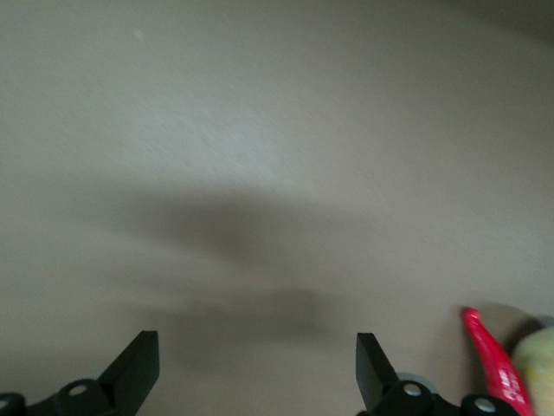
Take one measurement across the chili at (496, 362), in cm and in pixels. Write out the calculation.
True span ≈ 1.8 cm
Edges: (483, 370), (509, 356)
Span in the image = √((509 − 483)² + (370 − 356)²) = 30 px
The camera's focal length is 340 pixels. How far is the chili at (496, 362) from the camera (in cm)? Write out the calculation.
Distance = focal length × true span ÷ span in the image = 340 × 1.8 ÷ 30 = 20.4 cm
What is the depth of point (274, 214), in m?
0.217
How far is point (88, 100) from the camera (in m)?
0.197
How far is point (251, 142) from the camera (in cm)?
21.1
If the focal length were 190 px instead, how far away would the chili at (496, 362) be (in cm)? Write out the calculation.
Distance = focal length × true span ÷ span in the image = 190 × 1.8 ÷ 30 = 11.4 cm
